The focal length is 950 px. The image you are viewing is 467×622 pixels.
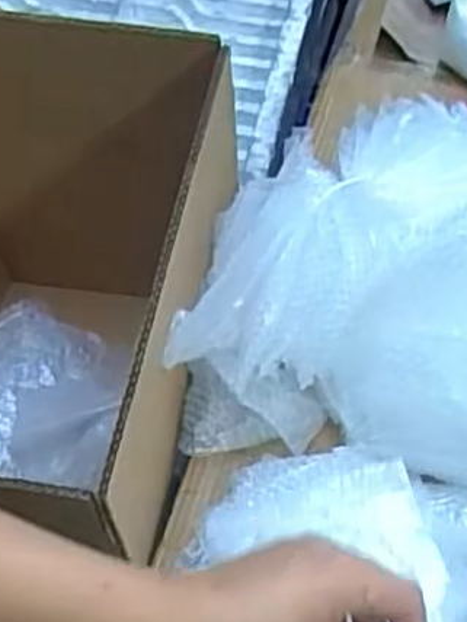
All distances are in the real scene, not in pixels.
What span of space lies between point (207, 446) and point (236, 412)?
3.3cm

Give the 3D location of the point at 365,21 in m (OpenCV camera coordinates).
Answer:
(0.128, -0.273, 0.927)

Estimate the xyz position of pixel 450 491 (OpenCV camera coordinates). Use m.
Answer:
(0.144, 0.120, 0.611)

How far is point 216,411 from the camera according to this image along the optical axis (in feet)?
2.191

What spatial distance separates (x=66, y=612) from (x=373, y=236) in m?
0.315

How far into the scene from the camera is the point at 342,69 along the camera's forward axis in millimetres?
896

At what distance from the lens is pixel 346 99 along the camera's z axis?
35.20 inches

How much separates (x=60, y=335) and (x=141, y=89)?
0.258 metres

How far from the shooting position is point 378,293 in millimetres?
602

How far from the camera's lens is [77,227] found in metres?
0.944

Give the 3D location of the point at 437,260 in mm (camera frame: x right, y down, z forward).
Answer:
(128, -31, 590)

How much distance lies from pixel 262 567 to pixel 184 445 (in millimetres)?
271

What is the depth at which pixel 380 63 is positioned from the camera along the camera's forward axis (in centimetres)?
89.4

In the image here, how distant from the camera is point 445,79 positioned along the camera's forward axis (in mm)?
856

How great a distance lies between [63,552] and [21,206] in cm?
60.0

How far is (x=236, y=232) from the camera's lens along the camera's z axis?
0.661 metres

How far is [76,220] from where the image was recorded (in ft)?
3.074
